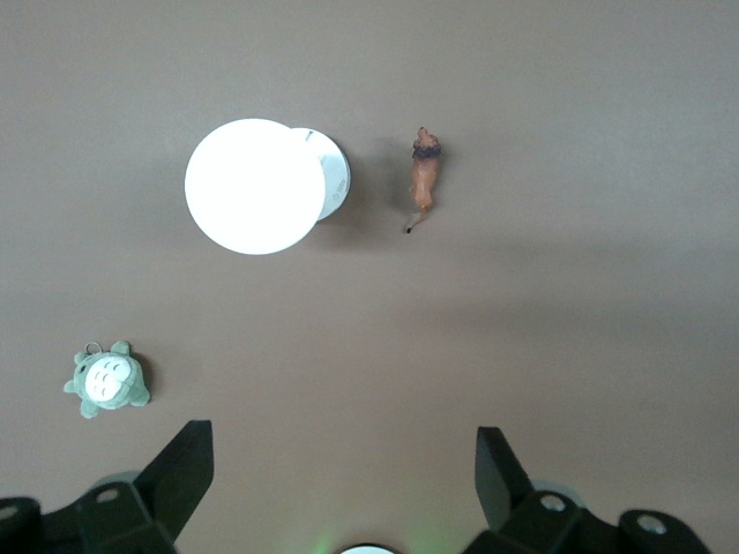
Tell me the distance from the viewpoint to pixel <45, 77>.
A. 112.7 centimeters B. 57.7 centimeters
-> B.
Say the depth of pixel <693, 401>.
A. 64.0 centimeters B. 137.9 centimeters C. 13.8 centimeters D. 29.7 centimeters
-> A.
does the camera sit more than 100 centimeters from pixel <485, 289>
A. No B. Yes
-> A.
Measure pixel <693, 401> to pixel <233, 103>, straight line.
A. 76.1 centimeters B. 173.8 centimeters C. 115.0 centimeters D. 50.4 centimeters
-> A.
